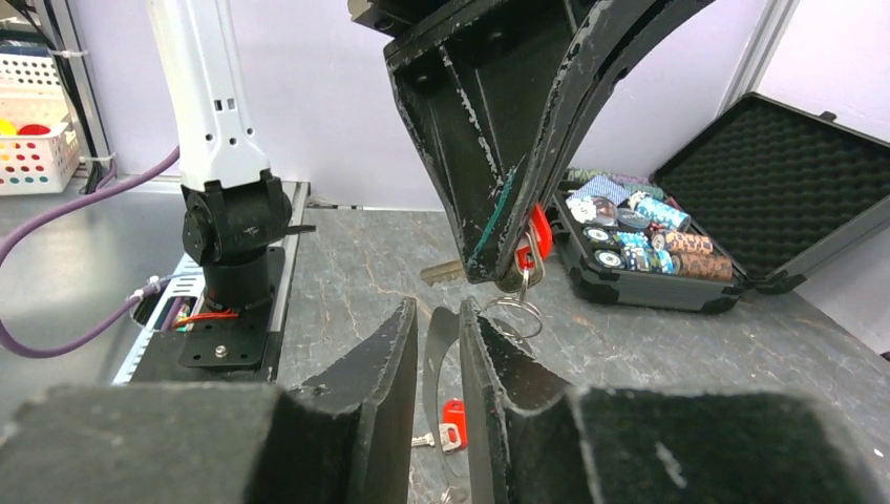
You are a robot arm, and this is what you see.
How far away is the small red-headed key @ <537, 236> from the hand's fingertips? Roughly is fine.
Looks like 4 cm.

